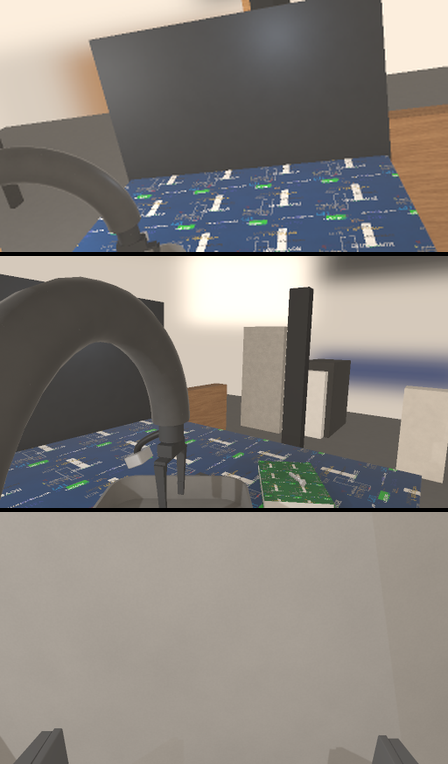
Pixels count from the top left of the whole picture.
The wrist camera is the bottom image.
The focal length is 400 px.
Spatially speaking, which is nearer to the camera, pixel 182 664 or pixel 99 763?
pixel 182 664

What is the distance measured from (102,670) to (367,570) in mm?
106

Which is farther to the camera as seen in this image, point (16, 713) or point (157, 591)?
point (16, 713)

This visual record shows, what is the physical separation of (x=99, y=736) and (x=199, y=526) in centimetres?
9.8

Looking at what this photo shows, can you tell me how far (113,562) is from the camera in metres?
0.137

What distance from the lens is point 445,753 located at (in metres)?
0.176

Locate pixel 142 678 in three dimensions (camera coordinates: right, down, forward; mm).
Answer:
(-32, 16, 157)

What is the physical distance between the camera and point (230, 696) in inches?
6.34

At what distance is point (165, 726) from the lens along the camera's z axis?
0.167 metres

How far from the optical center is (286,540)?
0.442ft

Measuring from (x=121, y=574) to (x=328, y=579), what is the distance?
0.073 m

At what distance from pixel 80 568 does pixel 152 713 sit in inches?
2.54

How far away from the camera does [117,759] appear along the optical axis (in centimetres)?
17.4

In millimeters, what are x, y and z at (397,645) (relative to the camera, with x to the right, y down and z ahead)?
(67, 3, 152)

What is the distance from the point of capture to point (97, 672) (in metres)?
0.155

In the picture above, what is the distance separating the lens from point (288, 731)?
0.169 meters

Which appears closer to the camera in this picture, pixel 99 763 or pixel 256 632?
pixel 256 632
